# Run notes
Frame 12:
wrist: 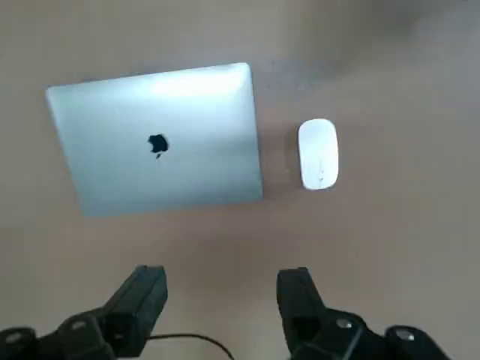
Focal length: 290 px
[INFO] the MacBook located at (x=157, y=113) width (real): 0.212 m
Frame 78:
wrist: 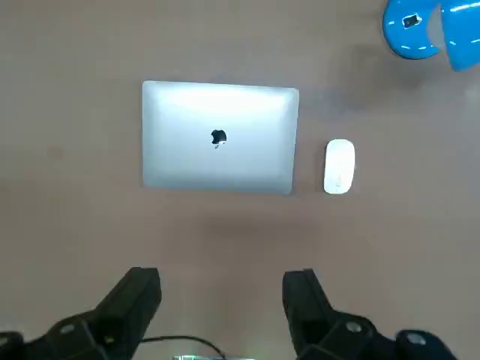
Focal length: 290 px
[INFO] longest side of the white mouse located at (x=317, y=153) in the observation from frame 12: 0.112 m
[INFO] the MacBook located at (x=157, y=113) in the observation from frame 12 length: 0.304 m
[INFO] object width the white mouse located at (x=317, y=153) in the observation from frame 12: 0.063 m
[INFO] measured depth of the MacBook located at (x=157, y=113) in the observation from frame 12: 0.437 m
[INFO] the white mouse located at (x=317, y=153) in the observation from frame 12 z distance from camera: 0.452 m
